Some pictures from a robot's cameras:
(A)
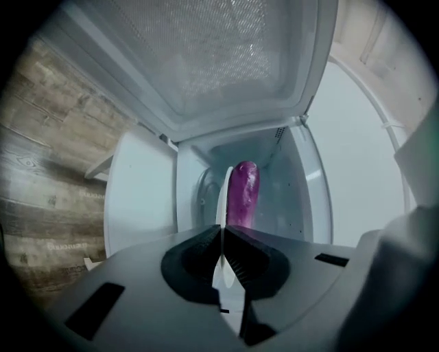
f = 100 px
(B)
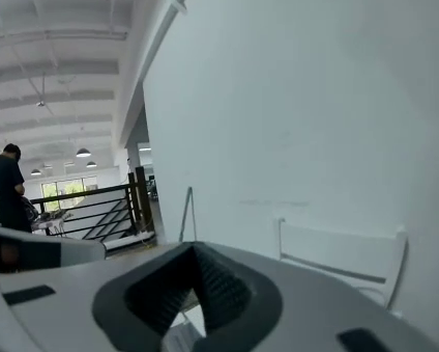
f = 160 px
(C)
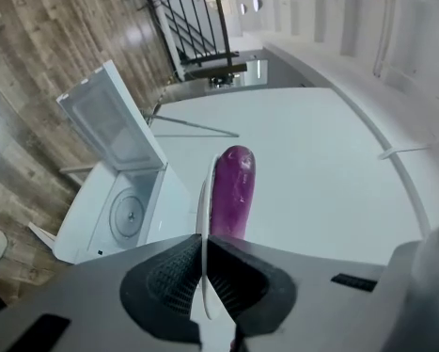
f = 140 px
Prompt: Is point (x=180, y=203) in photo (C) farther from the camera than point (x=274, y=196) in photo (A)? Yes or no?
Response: yes

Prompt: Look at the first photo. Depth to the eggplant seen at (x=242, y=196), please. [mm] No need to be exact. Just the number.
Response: 129

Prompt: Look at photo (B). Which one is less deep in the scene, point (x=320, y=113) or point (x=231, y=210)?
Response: point (x=320, y=113)

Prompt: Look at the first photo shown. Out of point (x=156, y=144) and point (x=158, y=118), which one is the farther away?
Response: point (x=156, y=144)

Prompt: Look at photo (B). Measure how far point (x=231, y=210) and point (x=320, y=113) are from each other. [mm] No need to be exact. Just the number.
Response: 470

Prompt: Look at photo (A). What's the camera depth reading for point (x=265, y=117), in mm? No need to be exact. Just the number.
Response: 132

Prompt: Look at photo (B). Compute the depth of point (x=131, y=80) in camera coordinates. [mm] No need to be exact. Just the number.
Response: 1533

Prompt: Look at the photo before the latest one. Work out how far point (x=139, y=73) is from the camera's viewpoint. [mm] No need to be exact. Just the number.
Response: 1263

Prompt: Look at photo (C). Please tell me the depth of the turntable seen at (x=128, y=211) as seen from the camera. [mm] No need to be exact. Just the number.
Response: 530

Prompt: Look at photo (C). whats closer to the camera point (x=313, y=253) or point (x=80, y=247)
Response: point (x=80, y=247)

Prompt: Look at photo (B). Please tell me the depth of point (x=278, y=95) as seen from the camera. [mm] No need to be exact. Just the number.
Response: 417

